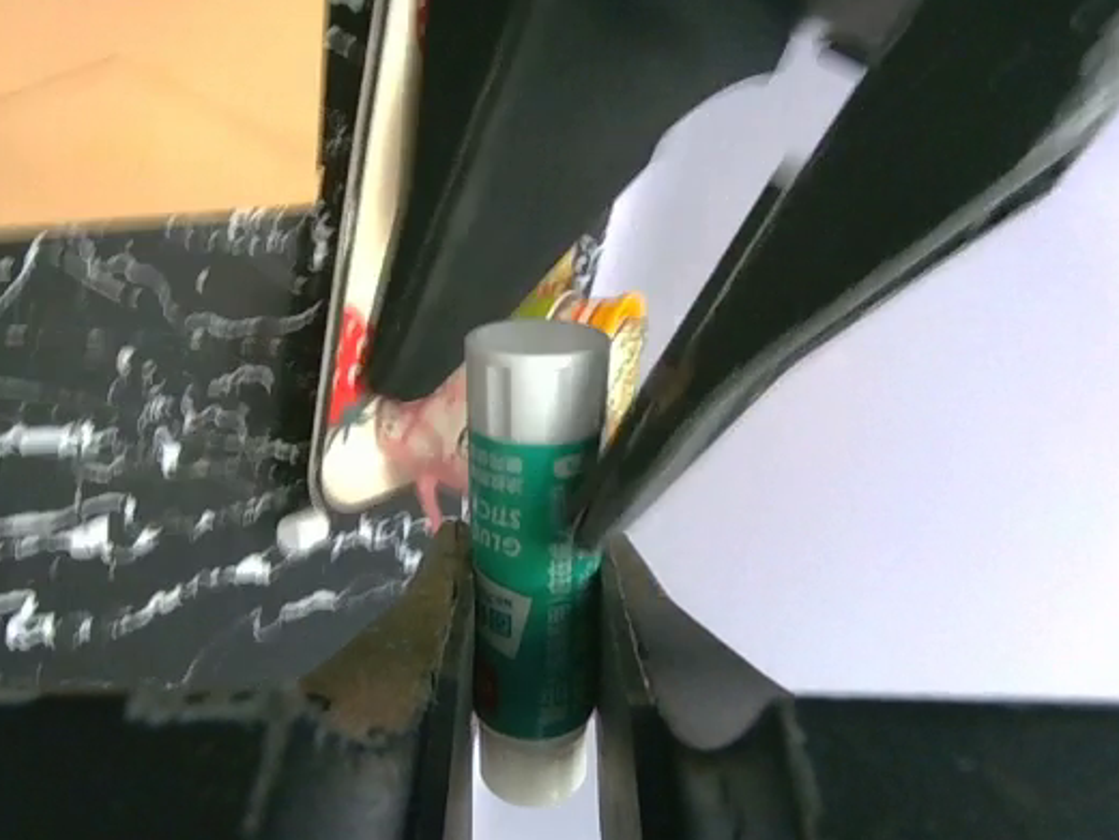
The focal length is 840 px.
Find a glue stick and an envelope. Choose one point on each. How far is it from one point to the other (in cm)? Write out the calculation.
Glue stick: at (533, 488), depth ≈ 10.9 cm
Envelope: at (65, 80), depth ≈ 29.2 cm
Difference across the image ≈ 20.9 cm
Depth difference = 29.2 - 10.9 = 18.3 cm
Distance = √(difference across the image² + depth difference²) = √(20.9² + 18.3²) = 27.8 cm
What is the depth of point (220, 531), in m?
0.44
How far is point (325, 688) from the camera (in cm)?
7.3
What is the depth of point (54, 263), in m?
0.31
